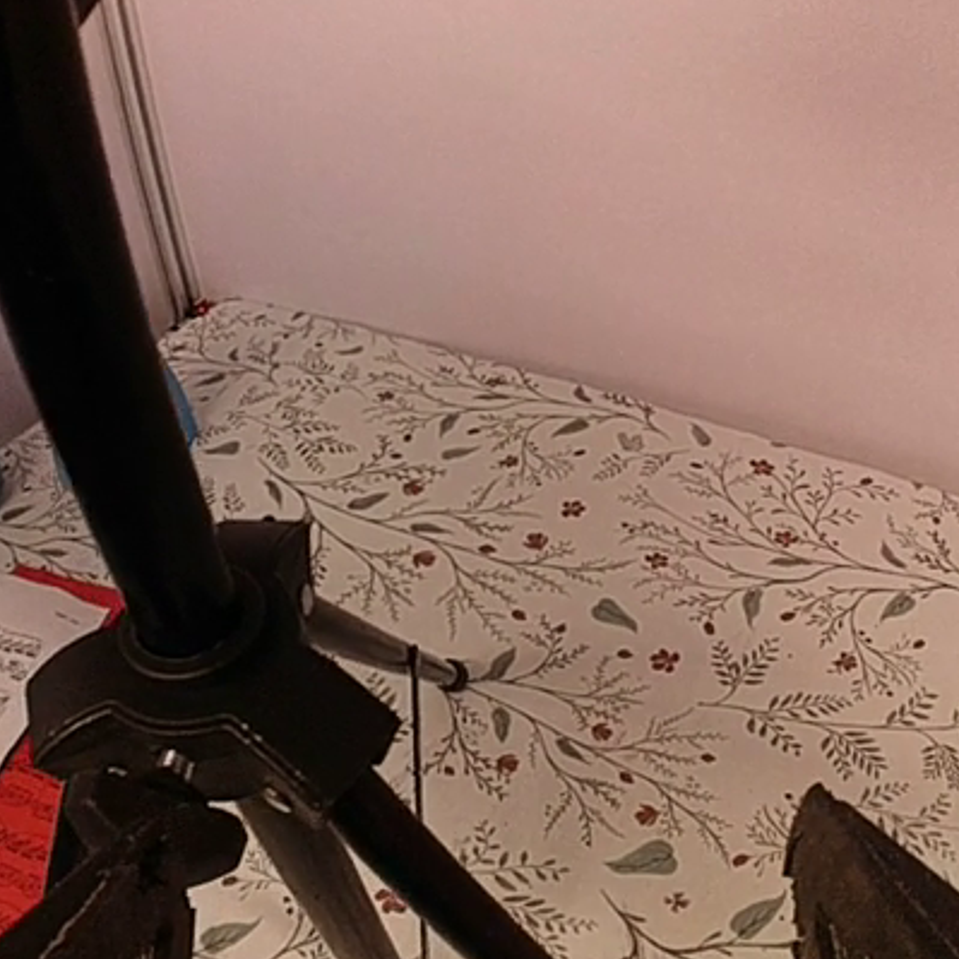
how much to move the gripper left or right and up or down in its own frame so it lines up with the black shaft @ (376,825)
19mm left and 27mm down
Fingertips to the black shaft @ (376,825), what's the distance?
43mm
